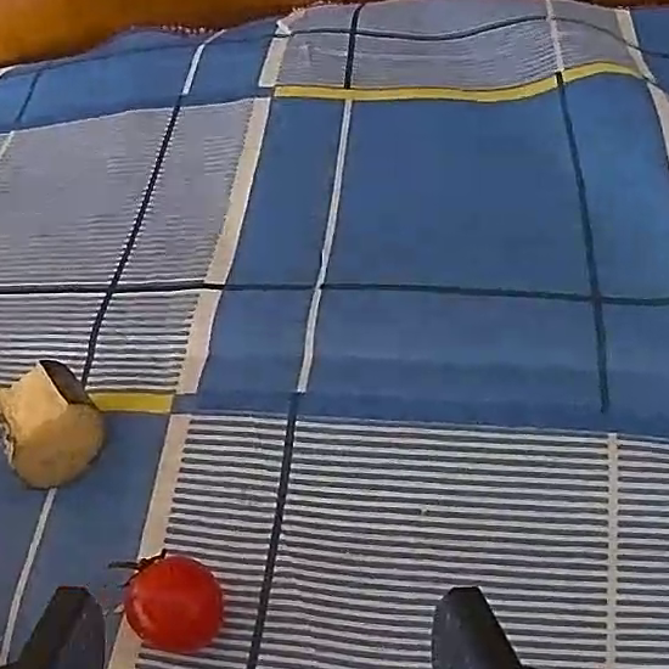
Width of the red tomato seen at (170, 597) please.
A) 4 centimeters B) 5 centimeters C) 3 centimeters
C
